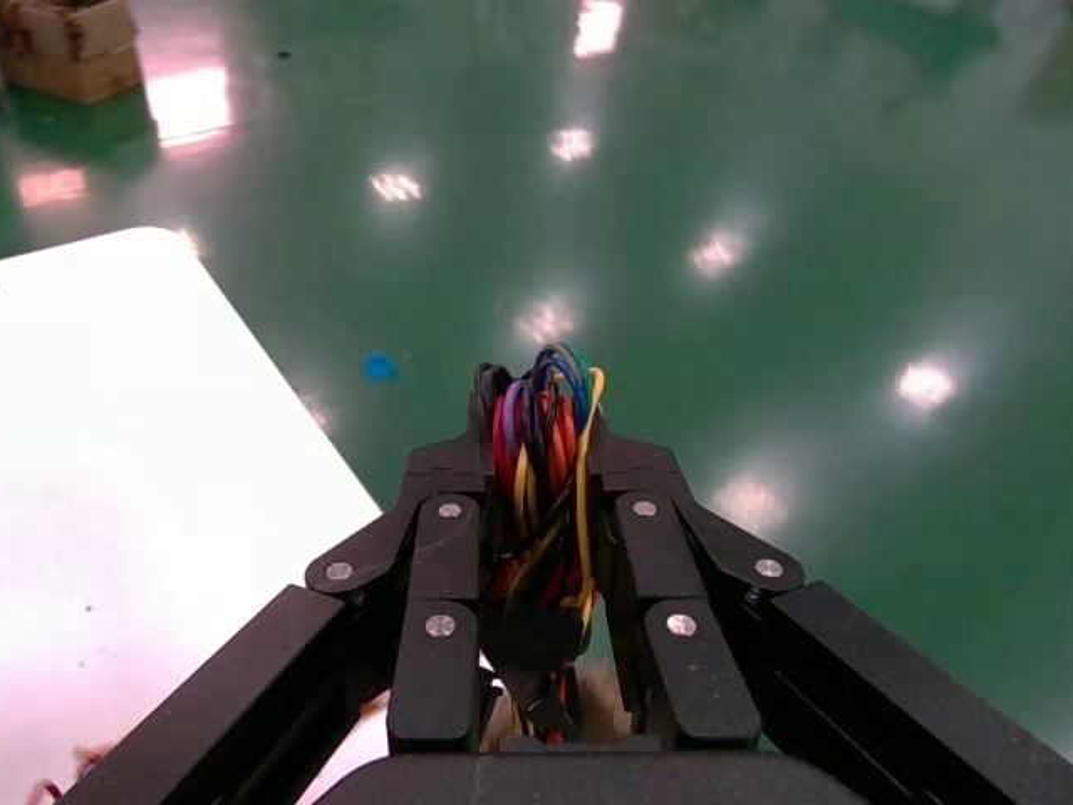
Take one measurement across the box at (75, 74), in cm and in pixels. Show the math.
True size ≈ 40.6 cm
Edge pixels: (6, 77), (142, 73)
Size in the image = √((142 - 6)² + (77 - 73)²) = 136 px
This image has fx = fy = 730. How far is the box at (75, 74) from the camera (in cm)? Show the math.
Depth = focal length × true size / size in the image = 730 × 40.6 / 136 = 217.9 cm
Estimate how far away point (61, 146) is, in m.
2.095
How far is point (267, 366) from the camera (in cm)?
69.9
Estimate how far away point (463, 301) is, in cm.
181.2
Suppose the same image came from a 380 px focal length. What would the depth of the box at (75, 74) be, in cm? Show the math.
Depth = focal length × true size / size in the image = 380 × 40.6 / 136 = 113.4 cm
